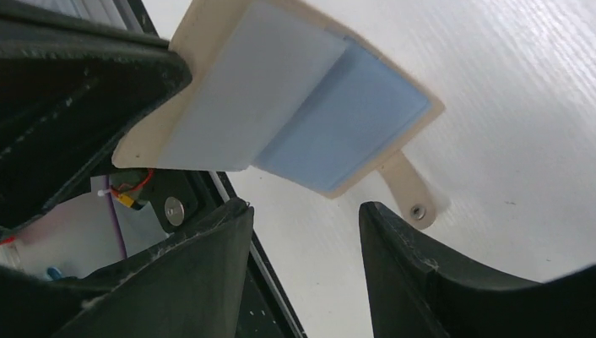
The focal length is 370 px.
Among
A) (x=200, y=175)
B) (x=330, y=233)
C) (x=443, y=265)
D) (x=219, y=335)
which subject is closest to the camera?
(x=443, y=265)

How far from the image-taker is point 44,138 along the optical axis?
0.373ft

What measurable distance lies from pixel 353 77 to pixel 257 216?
0.583ft

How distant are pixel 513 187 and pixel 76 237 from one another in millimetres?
553

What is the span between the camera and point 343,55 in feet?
0.538

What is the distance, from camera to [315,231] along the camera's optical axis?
0.288 metres

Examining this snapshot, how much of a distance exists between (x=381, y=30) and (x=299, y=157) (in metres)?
0.104

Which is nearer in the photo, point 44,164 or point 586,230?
point 44,164

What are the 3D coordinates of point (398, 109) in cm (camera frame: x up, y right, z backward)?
(3.5, 5.9, -21.1)

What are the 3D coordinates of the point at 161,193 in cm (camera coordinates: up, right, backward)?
(-2.5, -14.2, -38.6)

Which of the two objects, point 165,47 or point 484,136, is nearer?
point 165,47

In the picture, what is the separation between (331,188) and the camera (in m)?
0.250

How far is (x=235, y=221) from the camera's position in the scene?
12.0 cm

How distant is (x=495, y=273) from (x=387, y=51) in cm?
19.0

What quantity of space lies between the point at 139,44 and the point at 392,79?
125 mm

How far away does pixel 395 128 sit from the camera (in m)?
0.222

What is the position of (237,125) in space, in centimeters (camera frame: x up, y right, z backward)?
(2.0, -2.8, -17.0)

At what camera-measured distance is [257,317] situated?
1.089 ft

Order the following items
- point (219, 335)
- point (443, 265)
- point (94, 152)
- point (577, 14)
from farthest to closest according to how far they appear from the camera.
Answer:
1. point (577, 14)
2. point (94, 152)
3. point (219, 335)
4. point (443, 265)

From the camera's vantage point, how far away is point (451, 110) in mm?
219

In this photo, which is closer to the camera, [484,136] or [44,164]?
[44,164]

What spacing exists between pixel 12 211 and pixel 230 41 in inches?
3.54

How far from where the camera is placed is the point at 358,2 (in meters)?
0.243
